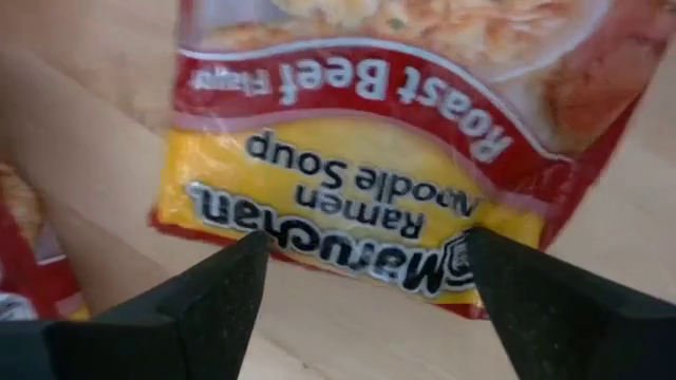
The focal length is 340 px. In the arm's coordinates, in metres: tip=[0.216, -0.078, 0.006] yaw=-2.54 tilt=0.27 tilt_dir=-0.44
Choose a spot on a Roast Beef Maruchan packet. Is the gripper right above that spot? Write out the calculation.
Roast Beef Maruchan packet: pixel (390, 158)
Where the gripper would land: (372, 247)
Error right in the picture ≈ 0.005 m
Error up in the picture ≈ 0.028 m
Picture right, in the arm's axes = (cos(yaw), sin(yaw)) = (cos(-2.54), sin(-2.54)) = (-0.824, -0.566)
Picture up, in the arm's axes = (-sin(yaw), cos(yaw)) = (0.566, -0.824)
Move = error right · picture right + error up · picture up = 0.005 · (-0.824, -0.566) + 0.028 · (0.566, -0.824) = (0.012, -0.026) m
New position = tip + move = (0.216, -0.078) + (0.012, -0.026) = (0.228, -0.104) m
Distance to move = √(0.012² + (-0.026)²) = 0.029 m
Lined up (within 0.02 m)? 0.029 ≥ 0.02, so no
